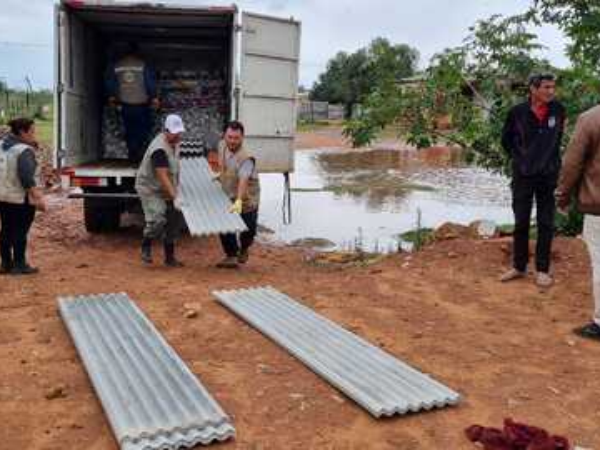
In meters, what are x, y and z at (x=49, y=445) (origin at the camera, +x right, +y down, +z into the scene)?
(-1.11, 0.98, 3.32)

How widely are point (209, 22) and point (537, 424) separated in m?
7.36

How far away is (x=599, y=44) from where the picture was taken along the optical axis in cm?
732

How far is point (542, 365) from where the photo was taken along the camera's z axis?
456 centimetres

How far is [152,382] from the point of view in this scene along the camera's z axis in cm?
396

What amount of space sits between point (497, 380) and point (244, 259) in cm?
364

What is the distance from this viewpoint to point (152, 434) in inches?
130

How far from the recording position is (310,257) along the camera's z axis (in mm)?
8451

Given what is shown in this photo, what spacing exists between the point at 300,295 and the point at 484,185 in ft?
36.0

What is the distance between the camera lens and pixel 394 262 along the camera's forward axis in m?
7.43

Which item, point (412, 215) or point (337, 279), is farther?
point (412, 215)

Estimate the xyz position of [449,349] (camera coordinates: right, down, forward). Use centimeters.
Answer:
(95, 79, 485)

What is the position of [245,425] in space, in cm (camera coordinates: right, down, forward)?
(-26, 96, 361)

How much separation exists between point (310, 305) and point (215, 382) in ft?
5.93

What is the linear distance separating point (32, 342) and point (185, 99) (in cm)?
743

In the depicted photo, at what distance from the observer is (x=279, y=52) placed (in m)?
9.25

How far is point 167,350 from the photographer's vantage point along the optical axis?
175 inches

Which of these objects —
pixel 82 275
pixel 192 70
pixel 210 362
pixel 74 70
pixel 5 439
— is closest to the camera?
pixel 5 439

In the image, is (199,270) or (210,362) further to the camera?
(199,270)

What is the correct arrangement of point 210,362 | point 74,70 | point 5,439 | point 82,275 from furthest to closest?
point 74,70 > point 82,275 > point 210,362 > point 5,439

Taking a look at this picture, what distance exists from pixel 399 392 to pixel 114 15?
702 centimetres

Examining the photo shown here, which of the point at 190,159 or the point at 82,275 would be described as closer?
the point at 82,275

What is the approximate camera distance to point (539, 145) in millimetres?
6084
